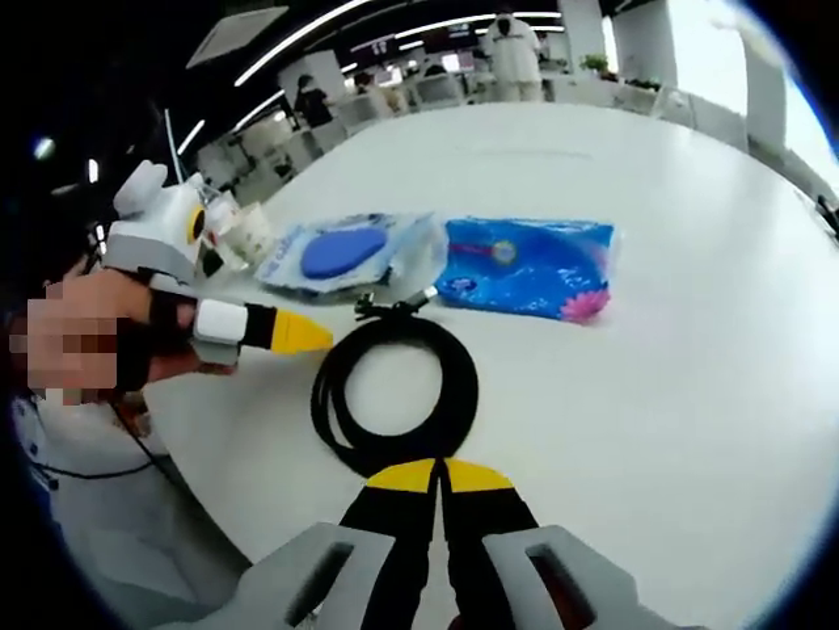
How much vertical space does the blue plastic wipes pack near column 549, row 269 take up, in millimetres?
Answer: 31
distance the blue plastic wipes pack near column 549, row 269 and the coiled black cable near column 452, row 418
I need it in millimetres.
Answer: 125
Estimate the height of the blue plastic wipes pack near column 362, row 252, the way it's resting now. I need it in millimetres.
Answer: 29
